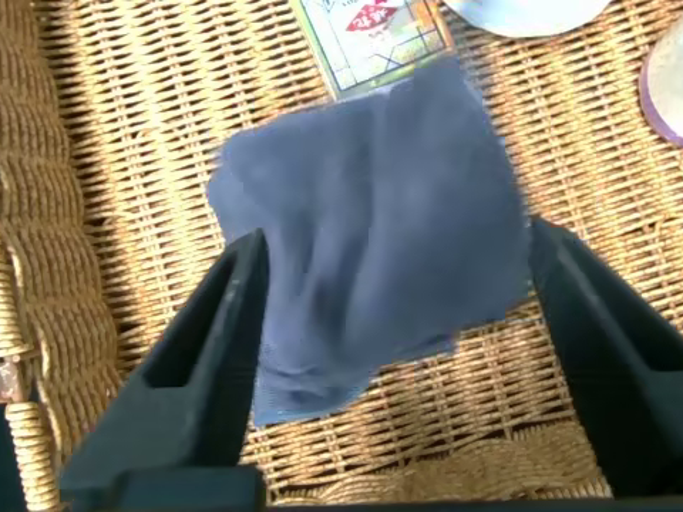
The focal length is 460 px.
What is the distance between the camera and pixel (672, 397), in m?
0.070 metres
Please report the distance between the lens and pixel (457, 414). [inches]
8.4 inches
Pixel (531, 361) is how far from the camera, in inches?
8.3 inches
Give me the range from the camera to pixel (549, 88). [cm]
21.6 centimetres
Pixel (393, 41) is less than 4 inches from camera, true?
No
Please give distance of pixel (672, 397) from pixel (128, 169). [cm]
23.4 centimetres
